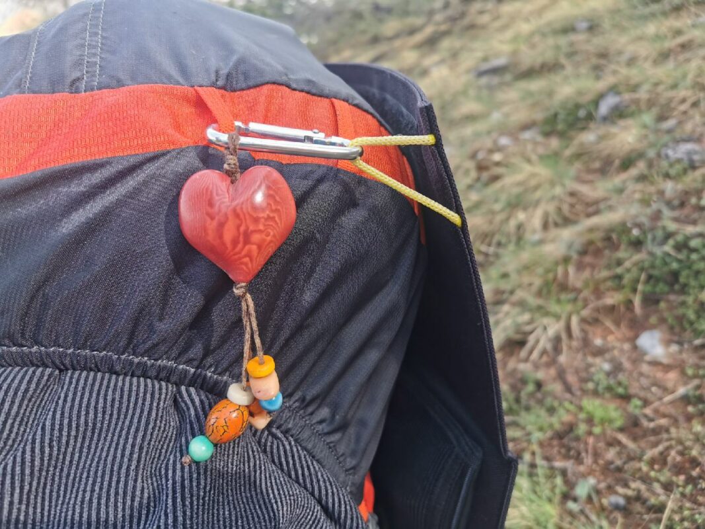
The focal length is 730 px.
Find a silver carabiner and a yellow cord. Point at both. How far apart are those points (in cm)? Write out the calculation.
Silver carabiner: pixel (287, 141), depth ≈ 29.2 cm
Yellow cord: pixel (392, 180), depth ≈ 31.3 cm
Gap across the image ≈ 4.5 cm
Depth gap = 31.3 - 29.2 = 2.1 cm
Total distance = √(gap across the image² + depth gap²) = √(4.5² + 2.1²) = 5.0 cm
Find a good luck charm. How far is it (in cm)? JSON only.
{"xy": [240, 254], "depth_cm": 26.6}
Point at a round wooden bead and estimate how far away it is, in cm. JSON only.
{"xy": [226, 422], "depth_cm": 26.7}
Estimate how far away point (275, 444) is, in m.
0.293
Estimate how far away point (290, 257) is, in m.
0.290
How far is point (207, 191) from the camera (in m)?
0.264
